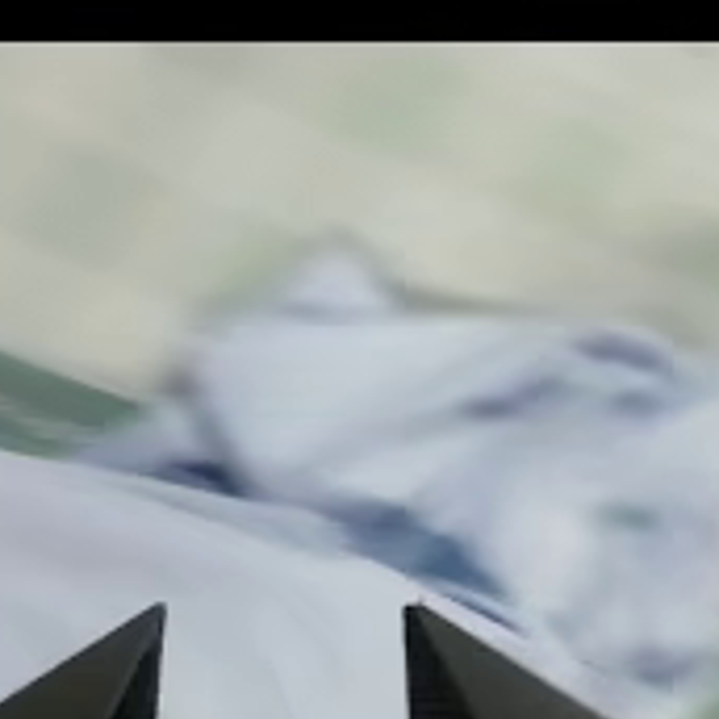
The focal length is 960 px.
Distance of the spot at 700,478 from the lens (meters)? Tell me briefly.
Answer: From where the picture was taken, the spot at 700,478 is about 0.379 m away.
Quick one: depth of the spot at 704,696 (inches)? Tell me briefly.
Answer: The camera is separated from the spot at 704,696 by 15.1 in.
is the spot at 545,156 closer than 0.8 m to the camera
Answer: yes
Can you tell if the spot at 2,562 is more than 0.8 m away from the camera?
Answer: no
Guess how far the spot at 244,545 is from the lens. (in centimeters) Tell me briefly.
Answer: The depth of the spot at 244,545 is 34.8 cm.
